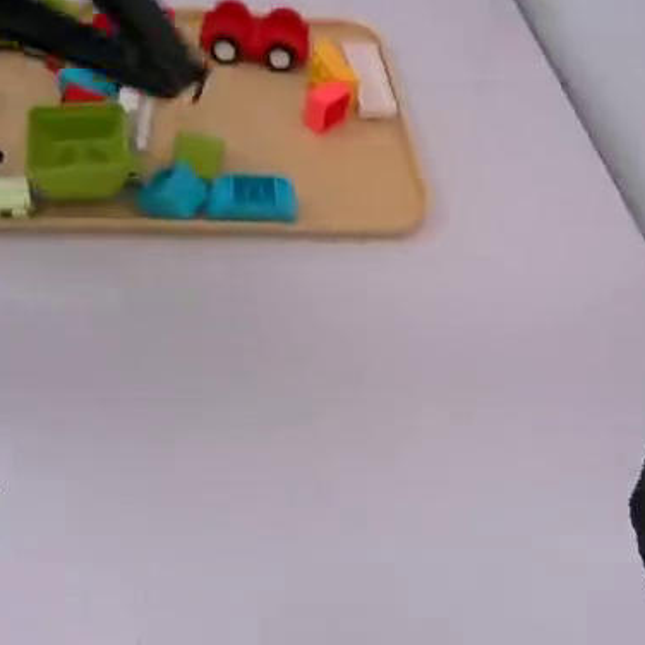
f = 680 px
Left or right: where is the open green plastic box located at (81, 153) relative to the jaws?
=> Left
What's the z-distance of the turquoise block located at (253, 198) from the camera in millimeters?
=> 463mm
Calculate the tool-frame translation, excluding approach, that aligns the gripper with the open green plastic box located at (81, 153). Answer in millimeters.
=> Left by 165mm / down by 77mm
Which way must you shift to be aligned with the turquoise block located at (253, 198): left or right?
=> Left
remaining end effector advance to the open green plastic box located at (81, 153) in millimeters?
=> 378mm
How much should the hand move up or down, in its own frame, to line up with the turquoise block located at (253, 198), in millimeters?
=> Down by 103mm
